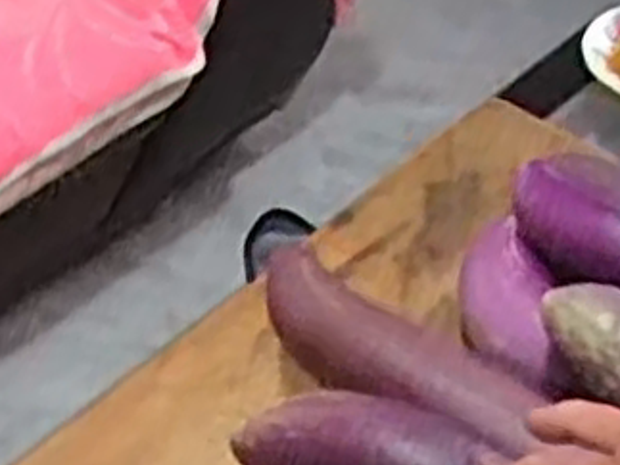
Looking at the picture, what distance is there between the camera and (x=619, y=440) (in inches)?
19.22

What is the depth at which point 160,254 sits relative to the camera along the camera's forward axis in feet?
5.973

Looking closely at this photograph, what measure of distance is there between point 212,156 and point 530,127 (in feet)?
3.792

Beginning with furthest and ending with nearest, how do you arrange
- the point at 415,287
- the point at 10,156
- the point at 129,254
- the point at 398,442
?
the point at 129,254 → the point at 10,156 → the point at 415,287 → the point at 398,442

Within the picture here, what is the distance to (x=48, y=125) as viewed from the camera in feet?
5.243

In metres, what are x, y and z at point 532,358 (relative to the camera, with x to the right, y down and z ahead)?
(0.115, 0.065, 0.682)

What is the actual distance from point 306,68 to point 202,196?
249 mm

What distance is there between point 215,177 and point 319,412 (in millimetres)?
1440

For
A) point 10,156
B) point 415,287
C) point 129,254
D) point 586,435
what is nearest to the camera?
point 586,435

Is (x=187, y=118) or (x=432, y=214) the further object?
(x=187, y=118)

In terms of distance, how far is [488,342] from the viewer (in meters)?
0.698

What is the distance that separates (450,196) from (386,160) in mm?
1222

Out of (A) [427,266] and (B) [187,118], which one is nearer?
(A) [427,266]

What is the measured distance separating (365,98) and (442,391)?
1.461 metres

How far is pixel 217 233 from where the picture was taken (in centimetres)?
186.1

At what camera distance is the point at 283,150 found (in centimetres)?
201.2

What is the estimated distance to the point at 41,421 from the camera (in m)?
1.674

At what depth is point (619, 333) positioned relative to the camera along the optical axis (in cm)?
60.2

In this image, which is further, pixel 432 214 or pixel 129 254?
pixel 129 254

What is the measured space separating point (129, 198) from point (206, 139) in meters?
0.141

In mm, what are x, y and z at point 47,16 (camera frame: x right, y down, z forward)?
(-319, -263, 1644)

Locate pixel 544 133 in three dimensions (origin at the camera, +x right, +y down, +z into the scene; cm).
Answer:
(15.1, -6.4, 85.3)

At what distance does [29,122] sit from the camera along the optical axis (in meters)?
1.592
